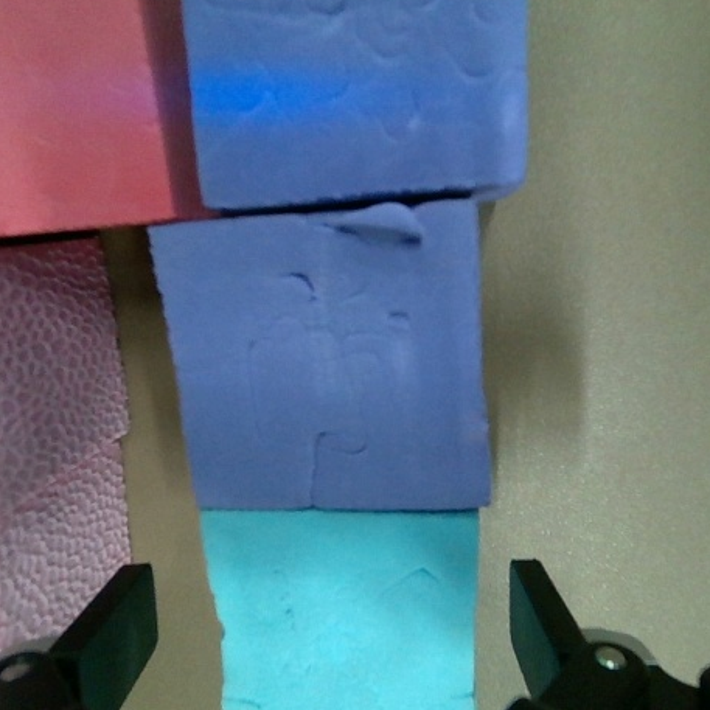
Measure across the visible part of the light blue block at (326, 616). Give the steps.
Real size ≈ 5.5 cm
Opposite edges: (218, 616), (474, 616)
Size in the image = 474 - 218 = 256 px
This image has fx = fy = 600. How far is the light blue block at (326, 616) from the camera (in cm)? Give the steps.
Distance from the camera = focal length · real size / size in the image = 600 · 5.5 / 256 = 12.9 cm
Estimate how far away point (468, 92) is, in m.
0.10
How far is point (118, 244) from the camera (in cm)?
17.6
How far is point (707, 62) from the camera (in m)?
0.15
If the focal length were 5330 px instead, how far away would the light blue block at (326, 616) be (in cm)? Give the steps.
Distance from the camera = focal length · real size / size in the image = 5330 · 5.5 / 256 = 114.5 cm
